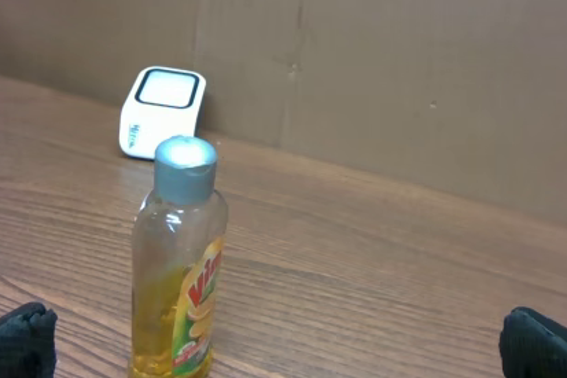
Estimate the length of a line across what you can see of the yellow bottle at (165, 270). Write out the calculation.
Actual size: about 4.4 cm
Edge pixels: (133, 267), (217, 276)
Size in the image = sqrt((217 - 133)^2 + (276 - 267)^2) = 84 px
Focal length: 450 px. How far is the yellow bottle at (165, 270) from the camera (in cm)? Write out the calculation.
Distance from the camera = focal length * actual size / size in the image = 450 * 4.4 / 84 = 23.6 cm
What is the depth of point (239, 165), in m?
0.59
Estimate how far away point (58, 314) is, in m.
0.32
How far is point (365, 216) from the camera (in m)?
0.52
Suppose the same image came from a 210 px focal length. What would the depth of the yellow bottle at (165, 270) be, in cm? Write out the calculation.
Distance from the camera = focal length * actual size / size in the image = 210 * 4.4 / 84 = 11.0 cm
